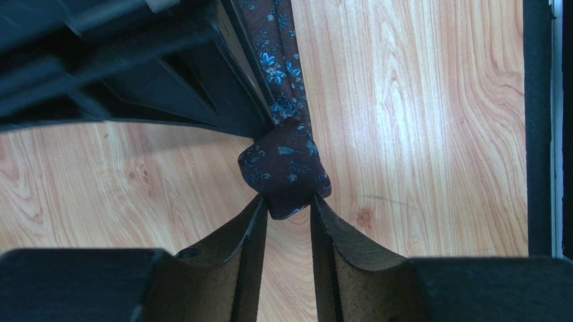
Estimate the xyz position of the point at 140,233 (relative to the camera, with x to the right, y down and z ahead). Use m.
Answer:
(-0.121, 0.056, 0.232)

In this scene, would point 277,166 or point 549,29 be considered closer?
point 277,166

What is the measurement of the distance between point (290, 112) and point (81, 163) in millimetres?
164

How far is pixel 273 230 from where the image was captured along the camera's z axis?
225 mm

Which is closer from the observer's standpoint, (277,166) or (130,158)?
(277,166)

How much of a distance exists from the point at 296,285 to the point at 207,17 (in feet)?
0.682

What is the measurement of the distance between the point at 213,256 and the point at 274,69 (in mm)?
144

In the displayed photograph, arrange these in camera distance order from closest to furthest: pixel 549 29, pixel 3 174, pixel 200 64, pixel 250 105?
1. pixel 200 64
2. pixel 250 105
3. pixel 549 29
4. pixel 3 174

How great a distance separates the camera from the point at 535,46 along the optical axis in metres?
0.181

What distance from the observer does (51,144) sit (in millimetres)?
216

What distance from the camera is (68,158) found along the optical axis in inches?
8.58

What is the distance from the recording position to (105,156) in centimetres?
21.6

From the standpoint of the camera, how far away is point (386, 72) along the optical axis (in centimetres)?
19.0

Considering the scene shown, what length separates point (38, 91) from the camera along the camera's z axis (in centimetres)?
9.9

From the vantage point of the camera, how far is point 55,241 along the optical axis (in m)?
0.238

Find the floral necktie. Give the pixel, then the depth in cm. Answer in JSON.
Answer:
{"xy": [286, 164], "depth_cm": 14.3}

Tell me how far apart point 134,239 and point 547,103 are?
316 mm

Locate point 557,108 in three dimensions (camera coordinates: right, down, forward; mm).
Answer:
(175, -37, 189)
